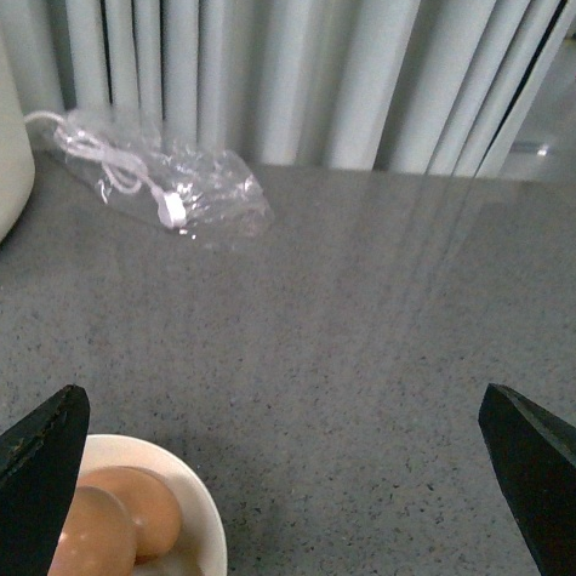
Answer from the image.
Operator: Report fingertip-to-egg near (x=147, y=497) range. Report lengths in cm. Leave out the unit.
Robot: 15.3
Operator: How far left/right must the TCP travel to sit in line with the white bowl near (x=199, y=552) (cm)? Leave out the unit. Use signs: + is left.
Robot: 2.5
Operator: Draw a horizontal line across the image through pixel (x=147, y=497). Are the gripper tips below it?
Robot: no
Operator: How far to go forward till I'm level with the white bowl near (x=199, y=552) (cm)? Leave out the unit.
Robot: 5.4
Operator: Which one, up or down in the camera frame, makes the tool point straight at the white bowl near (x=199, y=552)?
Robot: down
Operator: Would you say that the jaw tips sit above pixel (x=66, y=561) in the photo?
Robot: yes
